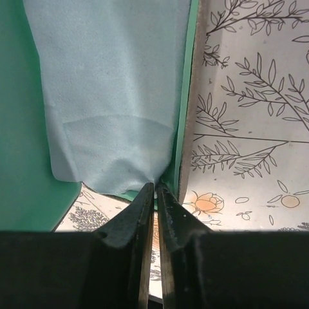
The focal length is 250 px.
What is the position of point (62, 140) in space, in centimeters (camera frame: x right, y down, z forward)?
(-5.2, -0.8, 14.3)

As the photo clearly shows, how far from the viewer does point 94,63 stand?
0.115 m

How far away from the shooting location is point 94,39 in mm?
109

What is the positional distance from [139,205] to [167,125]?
0.138 feet

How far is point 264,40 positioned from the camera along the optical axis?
0.325 feet

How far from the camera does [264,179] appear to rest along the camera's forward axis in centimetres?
13.5

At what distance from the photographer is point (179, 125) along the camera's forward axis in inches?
4.87

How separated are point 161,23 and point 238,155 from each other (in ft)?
0.242

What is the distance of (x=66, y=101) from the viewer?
0.131 m

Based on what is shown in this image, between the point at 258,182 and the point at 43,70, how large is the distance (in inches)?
4.96

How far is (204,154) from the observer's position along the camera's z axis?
139 mm

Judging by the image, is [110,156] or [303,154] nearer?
[303,154]

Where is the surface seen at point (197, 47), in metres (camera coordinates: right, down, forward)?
(0.018, -0.045, 0.105)

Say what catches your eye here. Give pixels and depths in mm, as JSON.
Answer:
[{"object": "light blue cloth", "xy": [109, 90], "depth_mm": 120}]

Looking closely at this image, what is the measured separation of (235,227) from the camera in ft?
0.534

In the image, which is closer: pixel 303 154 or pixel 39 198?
pixel 303 154

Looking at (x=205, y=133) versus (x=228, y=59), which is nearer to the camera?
(x=228, y=59)

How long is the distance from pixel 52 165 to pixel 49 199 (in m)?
0.021
